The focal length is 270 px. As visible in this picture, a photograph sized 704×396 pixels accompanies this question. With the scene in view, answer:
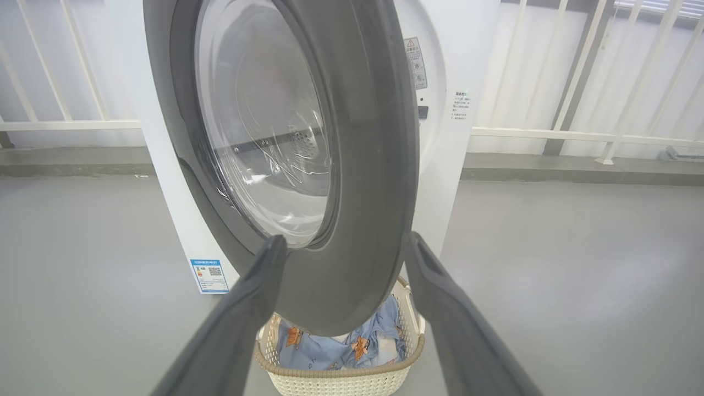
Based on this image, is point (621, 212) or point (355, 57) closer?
point (355, 57)

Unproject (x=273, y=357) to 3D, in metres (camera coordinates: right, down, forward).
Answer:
(-0.144, 0.262, 0.489)

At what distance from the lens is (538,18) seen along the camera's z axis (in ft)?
3.918

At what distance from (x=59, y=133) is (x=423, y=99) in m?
1.867

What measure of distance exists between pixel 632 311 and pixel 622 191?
3.309 feet

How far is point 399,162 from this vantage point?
0.142 m

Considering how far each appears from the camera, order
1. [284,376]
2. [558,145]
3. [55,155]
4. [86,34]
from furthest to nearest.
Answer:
1. [558,145]
2. [55,155]
3. [86,34]
4. [284,376]

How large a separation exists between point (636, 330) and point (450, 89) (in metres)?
0.746

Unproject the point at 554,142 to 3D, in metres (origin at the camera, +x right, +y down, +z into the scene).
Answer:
(1.210, -0.425, 1.581)

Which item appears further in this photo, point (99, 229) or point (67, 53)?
point (67, 53)

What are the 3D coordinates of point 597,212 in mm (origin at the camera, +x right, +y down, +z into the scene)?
(1065, -6, 1142)

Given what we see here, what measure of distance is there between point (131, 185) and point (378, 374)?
1.368m

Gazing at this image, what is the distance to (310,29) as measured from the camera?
0.134 meters

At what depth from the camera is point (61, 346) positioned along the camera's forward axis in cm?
54.7

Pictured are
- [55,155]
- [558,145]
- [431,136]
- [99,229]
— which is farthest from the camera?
[558,145]

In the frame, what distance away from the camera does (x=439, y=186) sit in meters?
0.543

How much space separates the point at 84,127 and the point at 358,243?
172.7 cm

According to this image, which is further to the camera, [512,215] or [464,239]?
[512,215]

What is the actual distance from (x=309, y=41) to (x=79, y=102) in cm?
169.4

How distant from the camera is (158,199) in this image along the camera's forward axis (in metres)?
1.095

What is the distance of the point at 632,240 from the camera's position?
0.961m

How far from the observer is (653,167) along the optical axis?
1.473 m

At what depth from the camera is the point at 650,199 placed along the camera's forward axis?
1.276 meters
